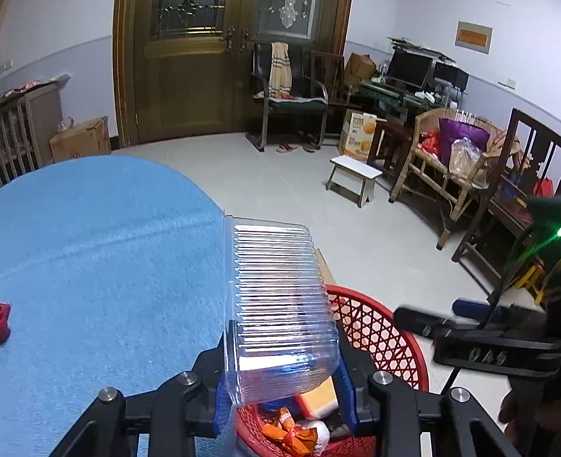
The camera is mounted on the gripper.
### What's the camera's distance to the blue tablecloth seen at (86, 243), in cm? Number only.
29.4

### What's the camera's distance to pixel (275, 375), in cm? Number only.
8.4

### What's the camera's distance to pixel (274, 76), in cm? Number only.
219.7

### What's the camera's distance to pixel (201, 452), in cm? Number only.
13.5

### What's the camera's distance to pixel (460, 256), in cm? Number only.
129.6

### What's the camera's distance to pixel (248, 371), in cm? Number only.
8.1

